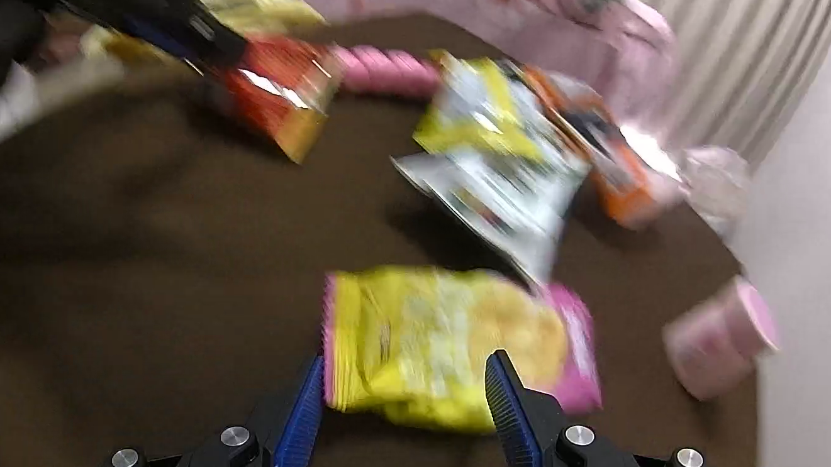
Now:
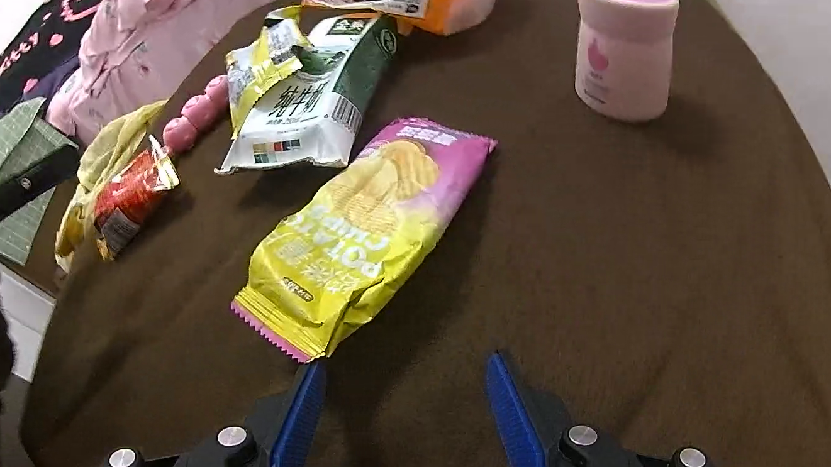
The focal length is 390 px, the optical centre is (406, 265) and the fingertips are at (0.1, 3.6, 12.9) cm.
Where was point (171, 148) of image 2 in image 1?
[340, 83]
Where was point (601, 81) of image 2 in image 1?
[700, 360]
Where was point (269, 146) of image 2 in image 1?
[476, 203]
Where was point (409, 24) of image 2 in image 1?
[598, 188]
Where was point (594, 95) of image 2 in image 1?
[684, 362]
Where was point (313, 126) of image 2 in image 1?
[529, 229]
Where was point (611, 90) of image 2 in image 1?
[701, 370]
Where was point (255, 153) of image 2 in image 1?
[454, 193]
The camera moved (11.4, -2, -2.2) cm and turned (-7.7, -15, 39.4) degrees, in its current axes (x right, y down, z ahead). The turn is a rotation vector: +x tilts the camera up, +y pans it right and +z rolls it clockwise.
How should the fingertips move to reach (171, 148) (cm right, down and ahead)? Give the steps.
In image 1: (340, 83)
Lens distortion: too large to triangulate
Estimated depth ≈ 25.1 cm
Right of the camera ≈ -18.1 cm
Down from the camera ≈ -9.0 cm
Offset = (right, down, depth) − fingertips = (-18.1, -9.0, 25.1) − (0.1, 3.6, 12.9) = (-18.2, -12.6, 12.2) cm
Between the fingers? no
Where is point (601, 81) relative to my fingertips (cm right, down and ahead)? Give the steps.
In image 1: (700, 360)
Lens distortion: too large to triangulate
Estimated depth ≈ 15.3 cm
Right of the camera ≈ 9.2 cm
Down from the camera ≈ -8.7 cm
Offset = (right, down, depth) − fingertips = (9.2, -8.7, 15.3) − (0.1, 3.6, 12.9) = (9.1, -12.3, 2.4) cm
Between the fingers? no
